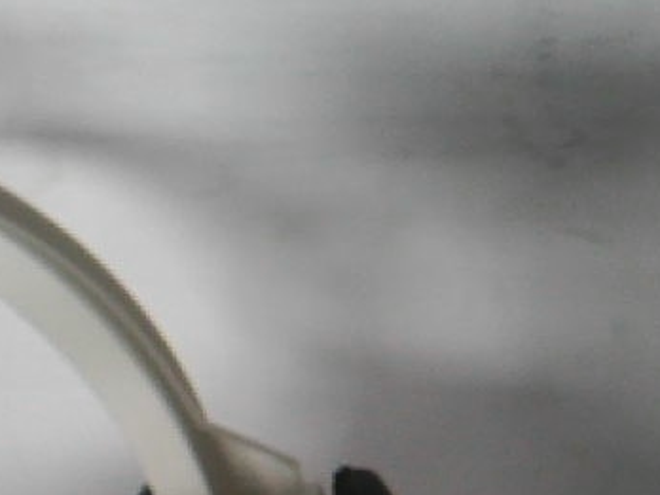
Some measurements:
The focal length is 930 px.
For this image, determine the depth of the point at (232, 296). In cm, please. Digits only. 16.5
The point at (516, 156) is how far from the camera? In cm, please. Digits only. 16.4
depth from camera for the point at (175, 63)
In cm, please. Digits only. 16.1
